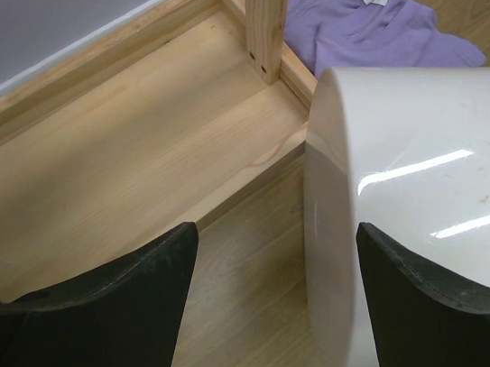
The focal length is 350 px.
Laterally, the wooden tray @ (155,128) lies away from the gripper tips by 15.7 cm left.
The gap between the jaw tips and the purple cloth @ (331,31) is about 36.4 cm.
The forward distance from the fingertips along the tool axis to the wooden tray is 24.6 cm.
